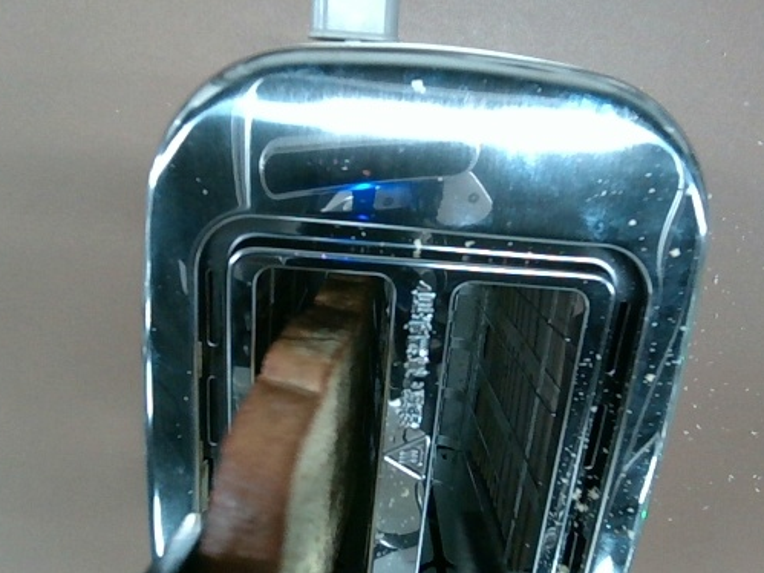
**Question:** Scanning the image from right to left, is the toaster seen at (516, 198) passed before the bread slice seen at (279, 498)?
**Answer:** yes

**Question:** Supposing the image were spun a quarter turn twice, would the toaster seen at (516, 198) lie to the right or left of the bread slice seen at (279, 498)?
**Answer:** left

